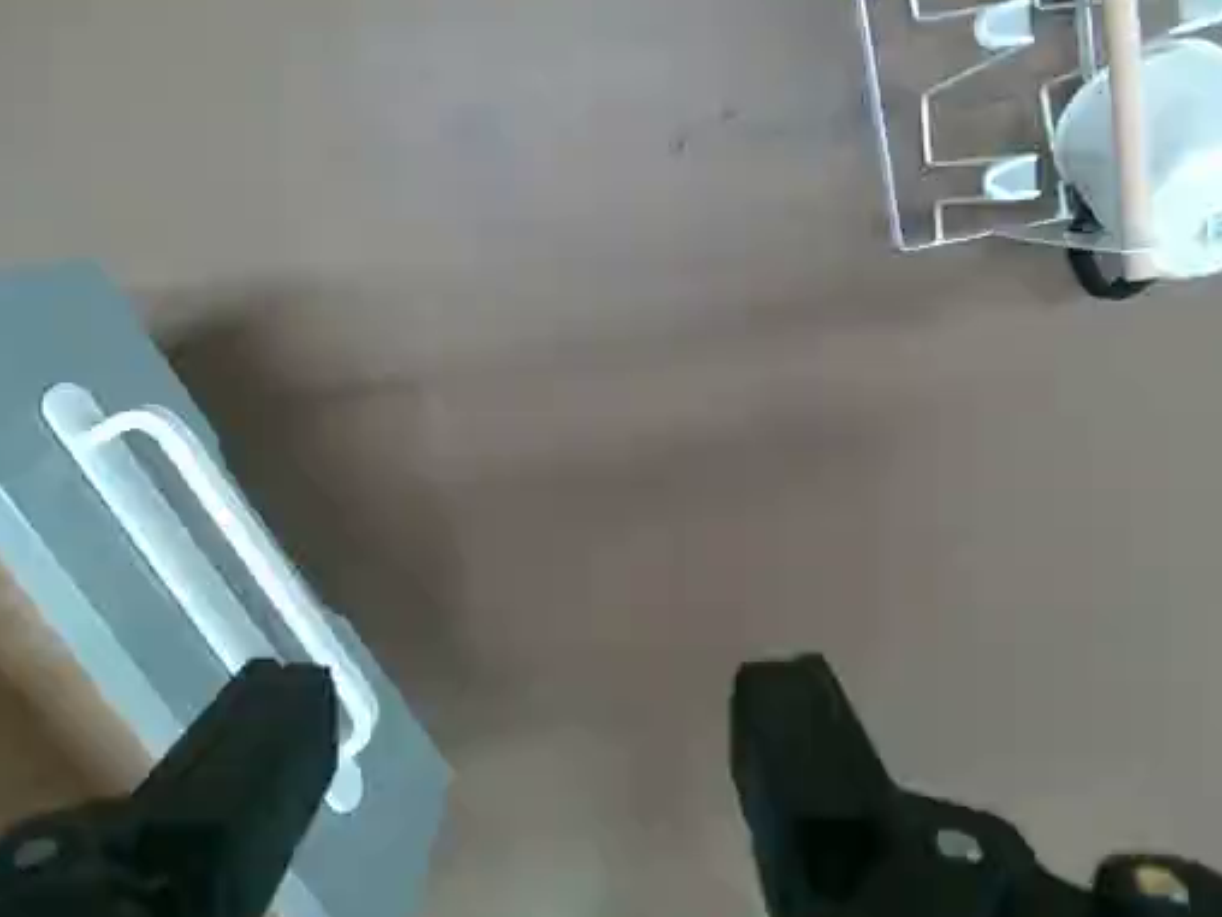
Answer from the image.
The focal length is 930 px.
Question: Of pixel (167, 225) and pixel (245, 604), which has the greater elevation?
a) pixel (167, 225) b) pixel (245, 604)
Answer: b

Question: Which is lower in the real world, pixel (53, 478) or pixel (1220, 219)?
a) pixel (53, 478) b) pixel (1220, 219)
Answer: b

